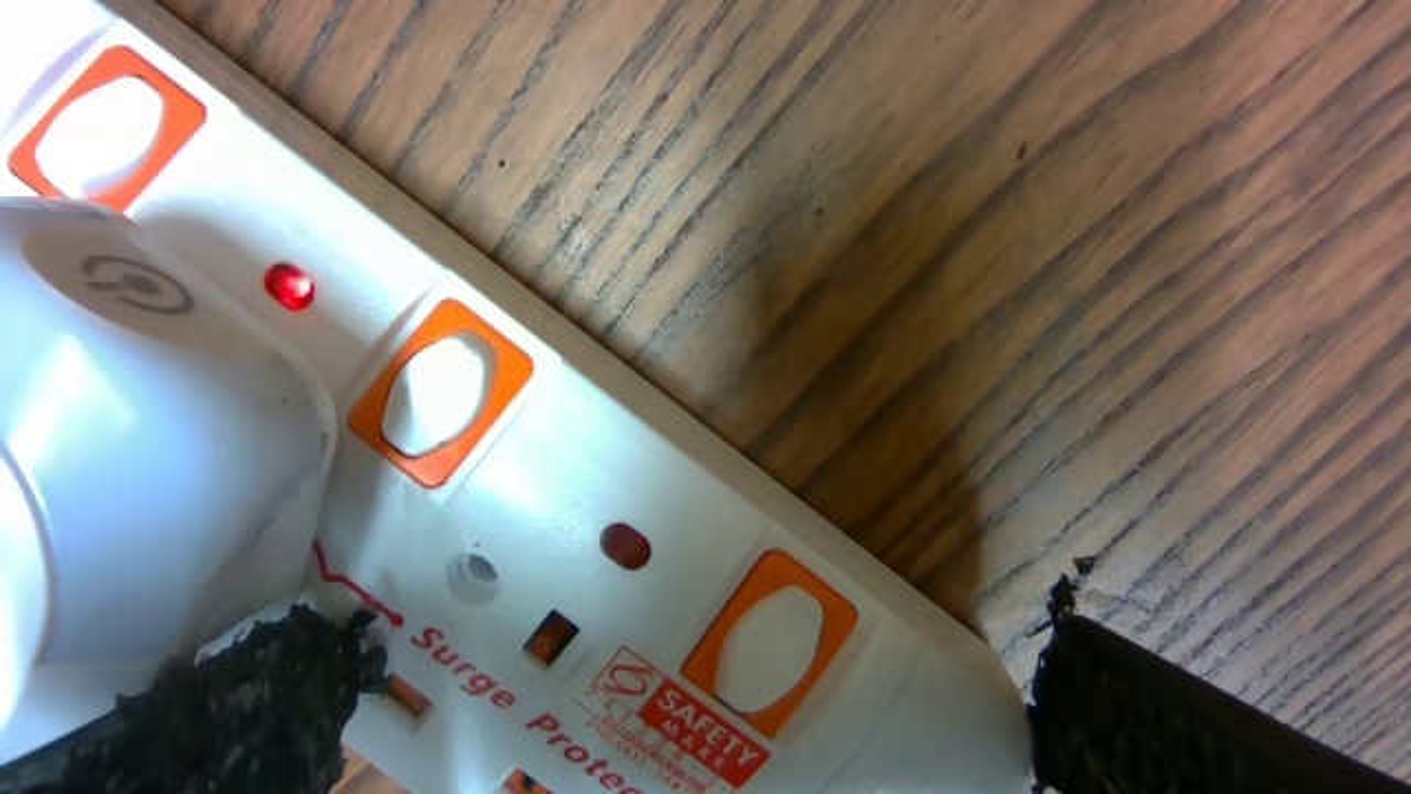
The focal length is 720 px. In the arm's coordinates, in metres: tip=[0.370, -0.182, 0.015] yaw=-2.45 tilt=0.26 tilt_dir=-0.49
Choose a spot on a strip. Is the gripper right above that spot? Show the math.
Strip: pixel (640, 508)
Where the gripper would land: (698, 656)
Gap right in the picture ~ -0.008 m
Gap up in the picture ~ 0.018 m
Picture right, in the arm's axes = (cos(yaw), sin(yaw)) = (cos(-2.45), sin(-2.45)) = (-0.770, -0.638)
Picture up, in the arm's axes = (-sin(yaw), cos(yaw)) = (0.638, -0.770)
Move = gap right * picture right + gap up * picture up = -0.008 * (-0.770, -0.638) + 0.018 * (0.638, -0.770) = (0.018, -0.009) m
Goal = tip + move = (0.370, -0.182) + (0.018, -0.009) = (0.388, -0.191) m
Length of the move = sqrt(0.018**2 + (-0.009)**2) = 0.02012 m
Lined up (within 0.02 m)? 0.02012 >= 0.02, so no
